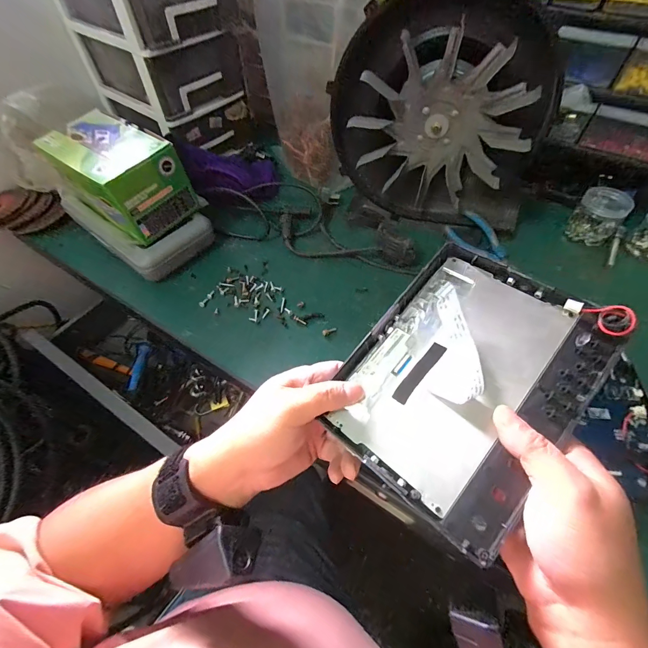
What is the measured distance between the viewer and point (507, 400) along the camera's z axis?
0.228 metres

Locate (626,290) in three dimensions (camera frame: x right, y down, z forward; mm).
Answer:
(427, -47, 478)

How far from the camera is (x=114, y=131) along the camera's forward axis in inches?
17.68

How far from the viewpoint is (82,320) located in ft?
1.959

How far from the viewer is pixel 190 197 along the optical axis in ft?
1.593

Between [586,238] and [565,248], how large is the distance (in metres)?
0.034

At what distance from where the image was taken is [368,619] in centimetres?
49.1

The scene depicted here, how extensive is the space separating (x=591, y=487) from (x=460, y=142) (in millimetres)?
427

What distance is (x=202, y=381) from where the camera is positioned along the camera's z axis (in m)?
0.571

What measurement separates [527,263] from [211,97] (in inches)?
23.46

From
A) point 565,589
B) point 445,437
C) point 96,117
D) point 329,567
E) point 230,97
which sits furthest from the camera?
point 230,97

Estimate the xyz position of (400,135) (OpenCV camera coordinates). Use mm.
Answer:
(105, -258, 464)

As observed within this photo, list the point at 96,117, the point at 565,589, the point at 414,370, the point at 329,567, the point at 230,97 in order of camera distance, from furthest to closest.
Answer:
the point at 230,97, the point at 329,567, the point at 96,117, the point at 414,370, the point at 565,589

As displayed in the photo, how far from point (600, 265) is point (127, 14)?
753 mm

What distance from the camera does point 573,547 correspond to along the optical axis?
16.8cm

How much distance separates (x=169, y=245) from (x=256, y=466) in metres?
0.368

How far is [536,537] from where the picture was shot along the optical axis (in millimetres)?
182

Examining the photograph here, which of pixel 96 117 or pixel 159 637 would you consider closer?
pixel 159 637

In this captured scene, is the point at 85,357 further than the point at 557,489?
Yes

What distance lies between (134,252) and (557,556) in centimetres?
53.0

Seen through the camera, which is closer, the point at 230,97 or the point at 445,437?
the point at 445,437

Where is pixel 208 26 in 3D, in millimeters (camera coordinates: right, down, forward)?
(-175, -448, 509)

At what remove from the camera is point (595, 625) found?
0.537 ft
